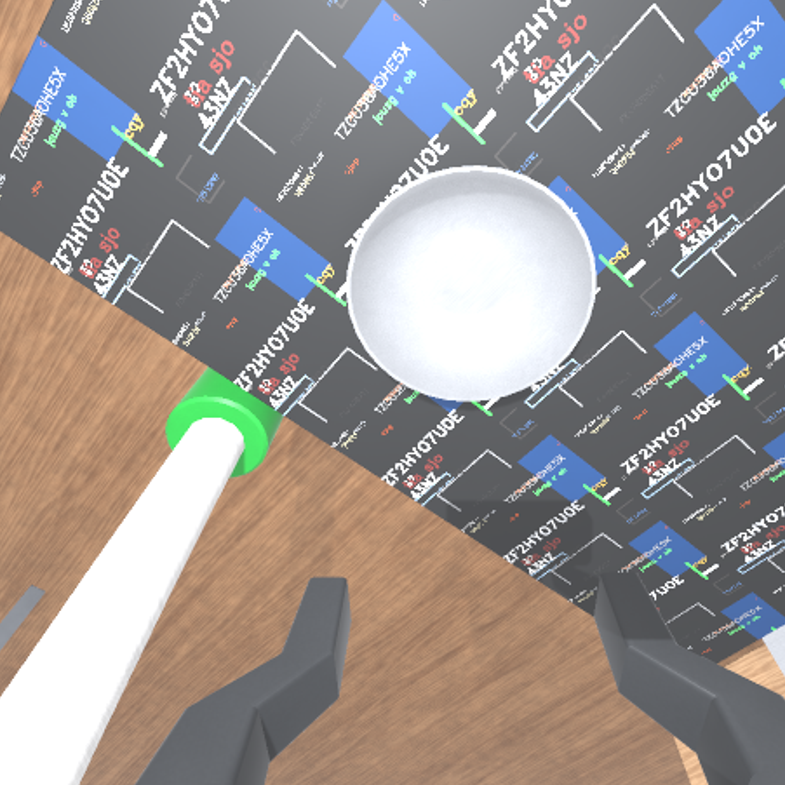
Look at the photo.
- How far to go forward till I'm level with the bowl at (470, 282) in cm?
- 30.3 centimeters
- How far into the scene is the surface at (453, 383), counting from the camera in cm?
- 41.8 centimeters
